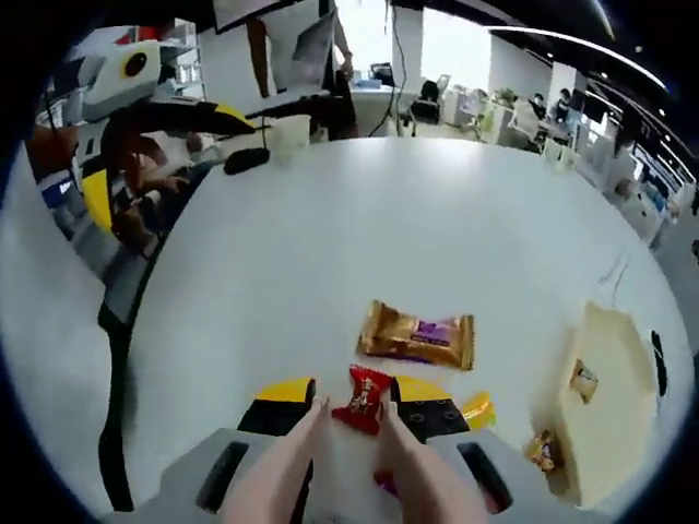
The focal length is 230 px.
measured depth of the spot at (517, 374) (centimetres):
14
the spot at (426, 325) depth (centimetres):
15
camera depth of the spot at (375, 216) (centimetres):
26
the spot at (375, 216) distance from the spot at (426, 325) (centimetres):
16
the spot at (345, 146) range from camera (centimetres):
44
range to the spot at (369, 168) (centimetres):
36
